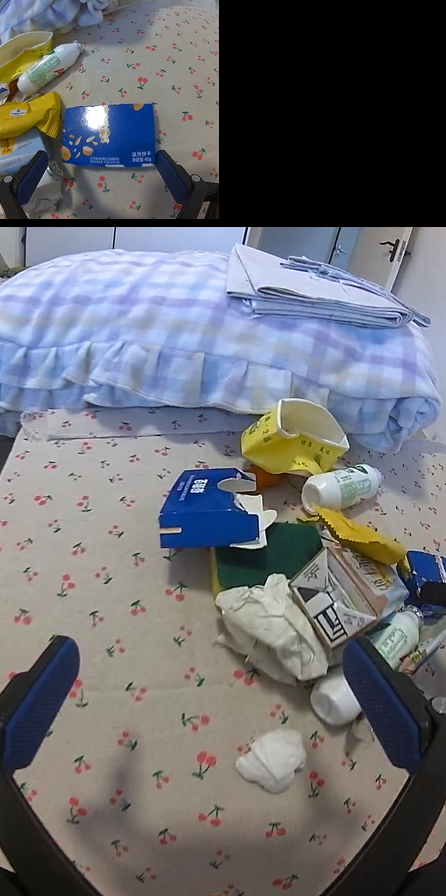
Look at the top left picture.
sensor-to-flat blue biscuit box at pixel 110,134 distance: 11.6 cm
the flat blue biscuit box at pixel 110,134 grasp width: 5.8 cm
